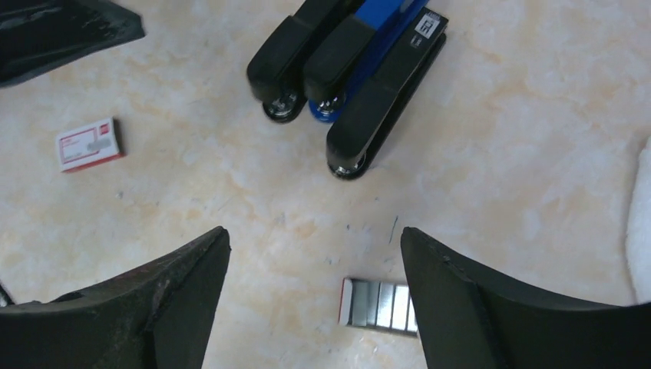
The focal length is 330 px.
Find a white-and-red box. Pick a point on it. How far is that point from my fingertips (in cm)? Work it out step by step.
Where the fingertips would meet: at (316, 232), depth ≈ 14.9 cm
White-and-red box: at (89, 144), depth ≈ 32.8 cm
Ahead = object depth - fingertip depth = 32.8 - 14.9 = 17.9 cm
Right of the fingertips ≈ -23.2 cm
Down from the fingertips ≈ -6.3 cm
Distance = sqrt(ahead^2 + right^2 + down^2) = sqrt(17.9^2 + (-23.2)^2 + (-6.3)^2) = 30.0 cm
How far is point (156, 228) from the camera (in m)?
0.324
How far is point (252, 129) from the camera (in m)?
0.313
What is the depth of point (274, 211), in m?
0.305
